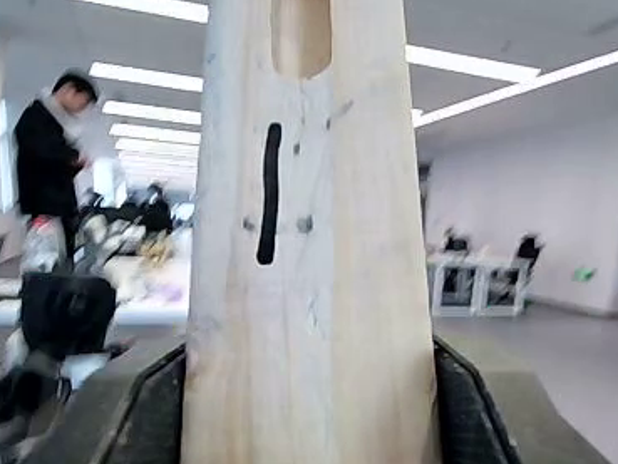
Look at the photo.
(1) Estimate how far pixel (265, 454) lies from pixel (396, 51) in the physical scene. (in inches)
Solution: About 2.9 in.
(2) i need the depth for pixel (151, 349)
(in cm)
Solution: Around 7.6 cm.
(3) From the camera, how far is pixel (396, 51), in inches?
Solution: 3.9 in from the camera.
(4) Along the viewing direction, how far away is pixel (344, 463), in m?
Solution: 0.071 m or so.
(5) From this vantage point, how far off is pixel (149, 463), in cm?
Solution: It's about 6.3 cm away.
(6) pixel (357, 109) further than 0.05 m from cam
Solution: Yes
